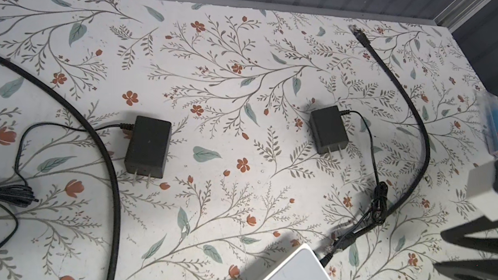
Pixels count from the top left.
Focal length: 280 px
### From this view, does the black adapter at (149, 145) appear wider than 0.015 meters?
yes

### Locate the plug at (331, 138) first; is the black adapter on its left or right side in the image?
left

